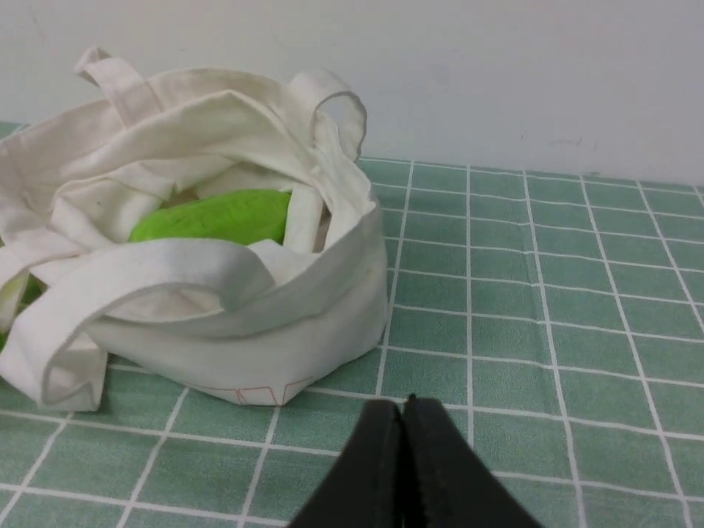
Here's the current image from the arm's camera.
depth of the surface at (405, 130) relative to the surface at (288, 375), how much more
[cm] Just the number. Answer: 26
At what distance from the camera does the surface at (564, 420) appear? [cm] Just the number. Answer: 36
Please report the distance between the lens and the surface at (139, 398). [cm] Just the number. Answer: 34
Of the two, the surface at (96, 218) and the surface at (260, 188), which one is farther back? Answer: surface at (260, 188)
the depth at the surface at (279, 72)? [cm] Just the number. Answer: 56
